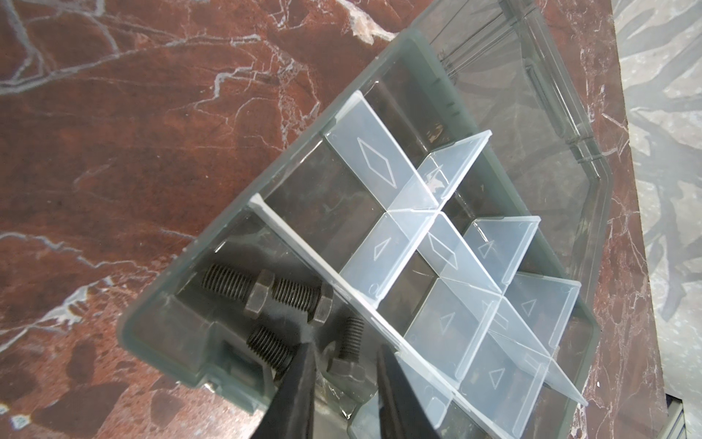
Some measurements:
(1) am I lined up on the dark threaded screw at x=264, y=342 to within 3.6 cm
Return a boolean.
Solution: false
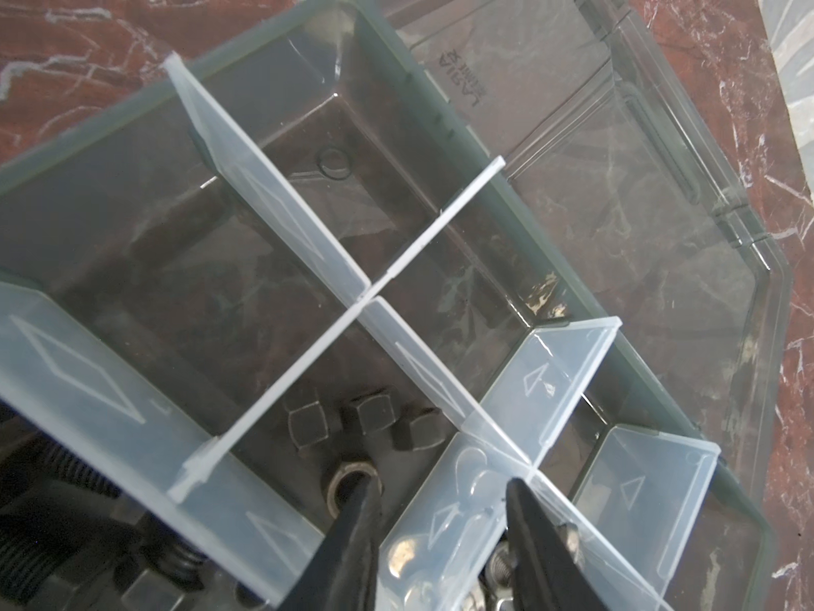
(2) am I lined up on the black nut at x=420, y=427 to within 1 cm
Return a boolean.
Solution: false
